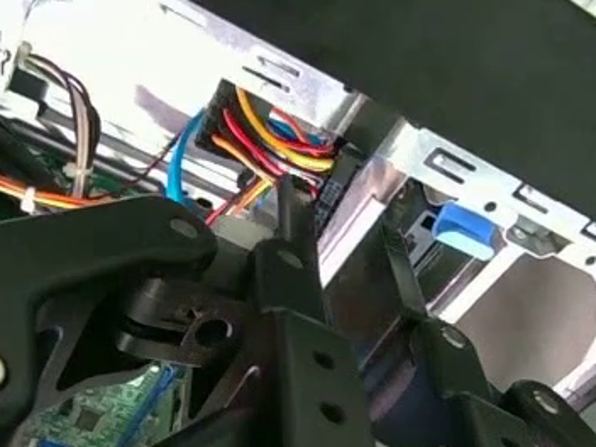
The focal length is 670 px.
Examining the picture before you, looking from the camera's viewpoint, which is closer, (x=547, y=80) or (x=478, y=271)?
(x=547, y=80)

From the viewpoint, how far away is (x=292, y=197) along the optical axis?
5.81 inches

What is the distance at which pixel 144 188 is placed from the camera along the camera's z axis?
349 mm

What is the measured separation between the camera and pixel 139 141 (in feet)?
1.11

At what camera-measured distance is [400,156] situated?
15.5cm

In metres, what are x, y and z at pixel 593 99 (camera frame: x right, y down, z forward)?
(0.061, -0.026, 0.143)

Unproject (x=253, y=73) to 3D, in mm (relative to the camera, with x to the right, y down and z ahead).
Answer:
(-10, -31, 144)

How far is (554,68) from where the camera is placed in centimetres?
13.9

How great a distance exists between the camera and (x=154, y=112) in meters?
0.33

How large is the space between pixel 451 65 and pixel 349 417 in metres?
0.08

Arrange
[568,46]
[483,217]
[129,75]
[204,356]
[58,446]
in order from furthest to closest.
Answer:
[58,446]
[129,75]
[483,217]
[568,46]
[204,356]

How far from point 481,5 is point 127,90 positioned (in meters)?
0.23

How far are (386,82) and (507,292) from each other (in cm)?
17.0

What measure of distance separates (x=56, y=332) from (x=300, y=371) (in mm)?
35

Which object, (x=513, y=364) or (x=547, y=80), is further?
(x=513, y=364)

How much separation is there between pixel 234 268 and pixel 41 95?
23.9 cm

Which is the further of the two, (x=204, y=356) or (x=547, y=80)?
(x=547, y=80)

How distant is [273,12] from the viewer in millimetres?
133

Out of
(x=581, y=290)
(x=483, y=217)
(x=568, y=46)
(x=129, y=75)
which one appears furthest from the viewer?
(x=129, y=75)

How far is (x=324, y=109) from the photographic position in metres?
0.15

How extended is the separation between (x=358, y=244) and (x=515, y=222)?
4.3 centimetres

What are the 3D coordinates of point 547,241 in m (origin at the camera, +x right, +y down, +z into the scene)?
(0.068, 0.005, 0.185)

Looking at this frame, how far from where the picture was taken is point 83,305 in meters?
0.10
